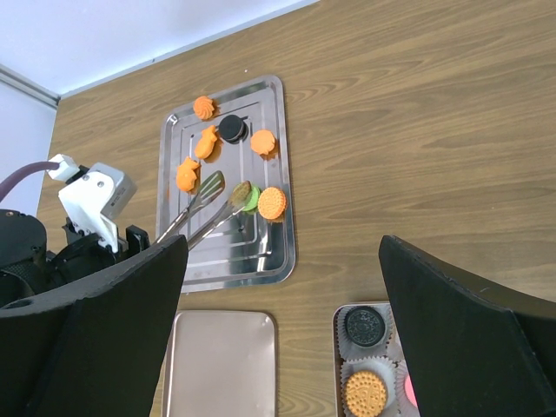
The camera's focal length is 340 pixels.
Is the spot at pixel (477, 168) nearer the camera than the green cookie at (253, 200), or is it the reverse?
the spot at pixel (477, 168)
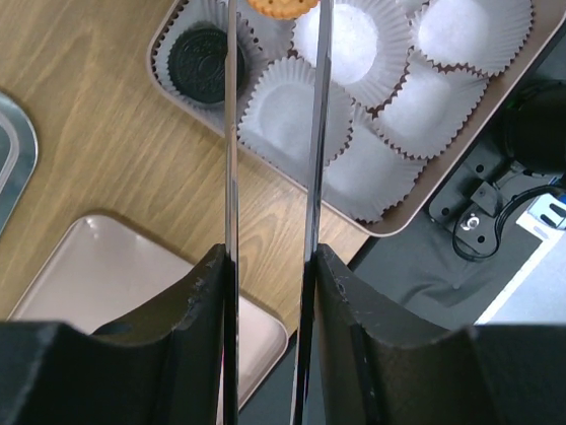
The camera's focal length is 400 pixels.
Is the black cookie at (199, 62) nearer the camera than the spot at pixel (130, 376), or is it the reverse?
the spot at pixel (130, 376)
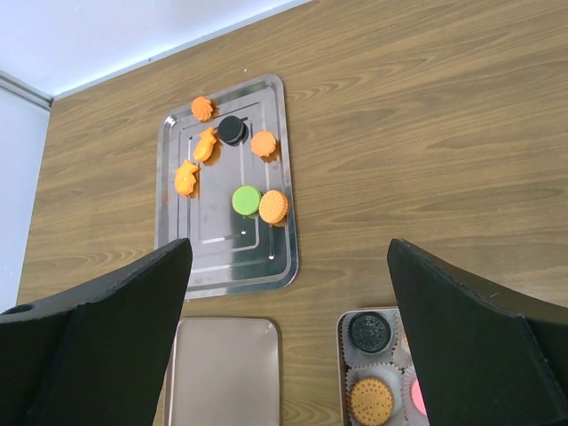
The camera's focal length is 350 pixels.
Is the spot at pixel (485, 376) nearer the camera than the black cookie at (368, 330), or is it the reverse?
the spot at pixel (485, 376)
